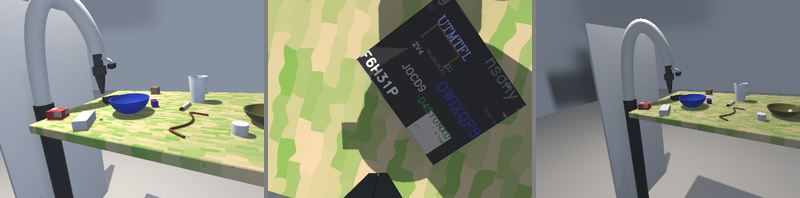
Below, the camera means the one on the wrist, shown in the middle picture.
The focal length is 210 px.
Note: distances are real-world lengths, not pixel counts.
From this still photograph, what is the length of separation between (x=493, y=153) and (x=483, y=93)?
55 millimetres

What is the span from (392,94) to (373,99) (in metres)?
0.028

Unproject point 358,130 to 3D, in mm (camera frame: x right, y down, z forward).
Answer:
(-32, 25, 160)

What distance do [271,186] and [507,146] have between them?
0.620 feet

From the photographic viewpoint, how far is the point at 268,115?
16.0 cm

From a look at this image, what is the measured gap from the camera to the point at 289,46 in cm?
15.3

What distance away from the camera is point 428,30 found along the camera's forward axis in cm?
12.7

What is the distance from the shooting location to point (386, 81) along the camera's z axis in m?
0.132

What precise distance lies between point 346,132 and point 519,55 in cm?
13.6

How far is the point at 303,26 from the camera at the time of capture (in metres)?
0.151

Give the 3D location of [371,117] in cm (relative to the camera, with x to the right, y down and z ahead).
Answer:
(-2.2, 1.4, 15.8)

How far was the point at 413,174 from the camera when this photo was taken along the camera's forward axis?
0.536ft

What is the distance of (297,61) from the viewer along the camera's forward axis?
15.4cm

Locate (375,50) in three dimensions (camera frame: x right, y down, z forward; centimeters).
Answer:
(-1.5, -3.0, 12.9)

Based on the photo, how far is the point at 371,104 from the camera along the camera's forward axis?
15.7 centimetres

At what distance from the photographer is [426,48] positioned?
0.422ft
